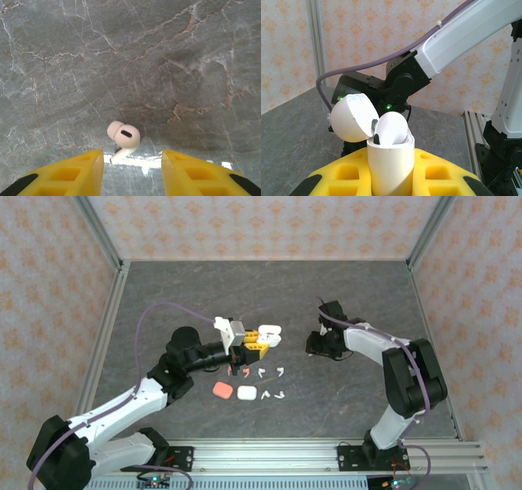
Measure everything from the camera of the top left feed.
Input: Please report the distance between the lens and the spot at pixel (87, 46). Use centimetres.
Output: That's 10.8 centimetres.
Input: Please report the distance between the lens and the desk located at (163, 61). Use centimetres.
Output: That's 9.7 centimetres.
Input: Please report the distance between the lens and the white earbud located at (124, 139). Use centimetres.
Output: That's 9.7 centimetres.
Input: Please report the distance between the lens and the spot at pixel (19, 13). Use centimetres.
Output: That's 11.7 centimetres.
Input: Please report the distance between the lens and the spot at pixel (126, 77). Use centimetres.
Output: That's 10.5 centimetres.
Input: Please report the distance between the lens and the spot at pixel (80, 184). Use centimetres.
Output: That's 5.7 centimetres.
